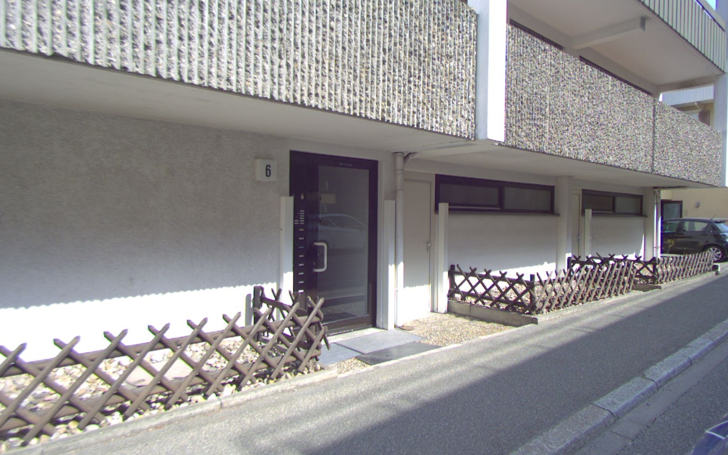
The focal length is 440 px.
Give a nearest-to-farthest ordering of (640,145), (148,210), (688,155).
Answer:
1. (148,210)
2. (640,145)
3. (688,155)

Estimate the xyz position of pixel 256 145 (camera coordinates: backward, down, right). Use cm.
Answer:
(-467, -85, -115)

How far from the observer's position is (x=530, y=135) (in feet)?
17.1

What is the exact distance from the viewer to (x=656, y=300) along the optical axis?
722 cm

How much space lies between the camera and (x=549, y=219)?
8860 millimetres

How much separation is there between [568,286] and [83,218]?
7.20 m

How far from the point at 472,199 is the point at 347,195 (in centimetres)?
228

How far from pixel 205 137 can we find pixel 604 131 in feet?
18.4

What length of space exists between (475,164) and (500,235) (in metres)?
1.37

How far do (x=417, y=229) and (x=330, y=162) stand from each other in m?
1.94

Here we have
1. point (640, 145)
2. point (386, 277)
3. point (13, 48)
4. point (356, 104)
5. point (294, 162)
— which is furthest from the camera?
point (640, 145)

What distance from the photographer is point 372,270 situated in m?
5.88

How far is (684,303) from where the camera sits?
7066 mm

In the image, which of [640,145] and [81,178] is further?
[640,145]

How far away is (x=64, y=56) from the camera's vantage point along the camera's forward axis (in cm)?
235

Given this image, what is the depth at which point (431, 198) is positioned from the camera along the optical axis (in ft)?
22.3

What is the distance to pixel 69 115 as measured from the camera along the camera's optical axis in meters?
3.63

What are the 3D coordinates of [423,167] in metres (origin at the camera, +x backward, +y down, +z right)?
(-6.55, -0.88, 0.91)

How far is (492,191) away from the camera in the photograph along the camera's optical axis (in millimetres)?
7802

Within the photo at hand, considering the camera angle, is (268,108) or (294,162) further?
(294,162)

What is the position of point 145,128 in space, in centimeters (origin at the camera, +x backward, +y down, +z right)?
(-400, -88, -200)

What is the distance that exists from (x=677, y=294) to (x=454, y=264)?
437 centimetres

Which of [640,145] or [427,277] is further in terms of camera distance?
[640,145]
